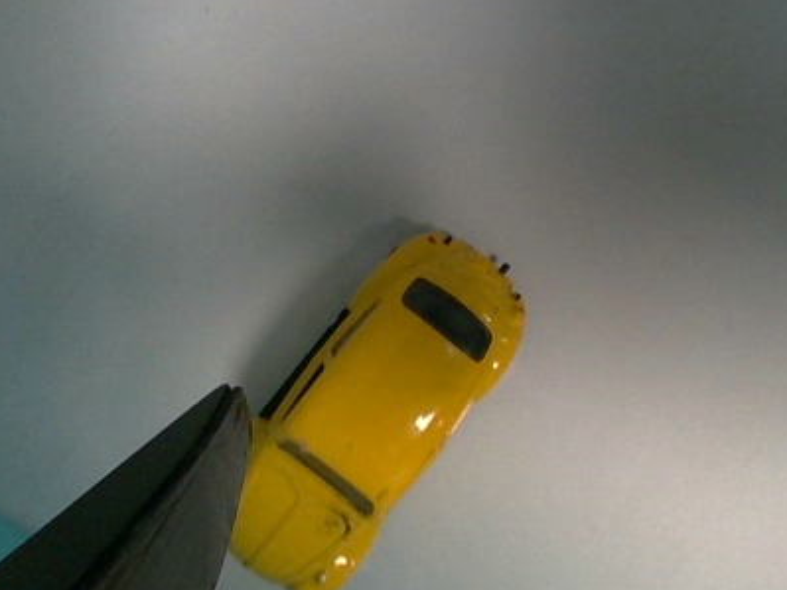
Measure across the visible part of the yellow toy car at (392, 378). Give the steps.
True size ~ 9.8 cm
Edge pixels: (251, 567), (486, 255)
Size in the image = sqrt((486 - 251)**2 + (567 - 255)**2) = 391 px
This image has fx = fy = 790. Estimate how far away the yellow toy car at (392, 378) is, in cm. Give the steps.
Distance = focal length * true size / size in the image = 790 * 9.8 / 391 = 19.8 cm
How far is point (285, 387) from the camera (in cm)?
21.2
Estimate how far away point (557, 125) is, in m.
0.231
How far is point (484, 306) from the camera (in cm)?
20.0
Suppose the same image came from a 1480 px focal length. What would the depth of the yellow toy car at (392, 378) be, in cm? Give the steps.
Distance = focal length * true size / size in the image = 1480 * 9.8 / 391 = 37.1 cm
